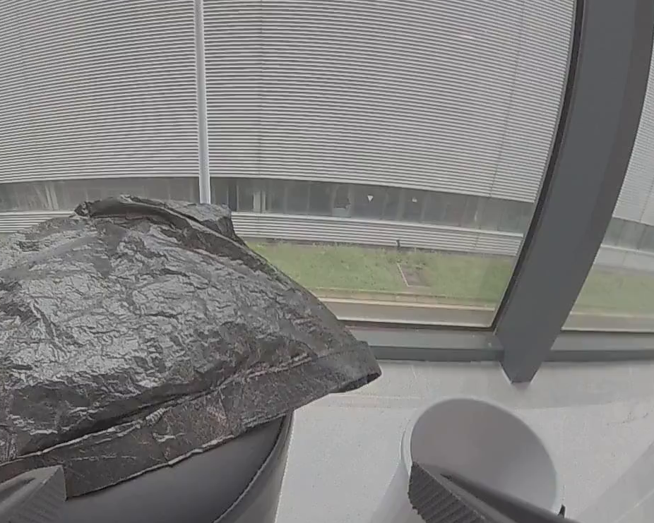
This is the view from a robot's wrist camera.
Is point 561,253 or point 209,346 the nearer one?
Point 209,346.

Is point 396,445 nearer the camera than point 251,328, or is it the reverse?
Point 251,328.

Can you tell me whether point 243,389 or point 207,32 is closer to the camera?
Point 243,389.

Distance from point 251,328 to point 243,389?
4 centimeters.

What's the distance to point 197,315 from the camera position?
21 centimeters.

Could you tell me how far apart point 396,445 and point 561,253 really are?
54 centimeters.

Not the pixel distance, the real one: how far is point 209,346 from point 207,32?
67 centimeters.

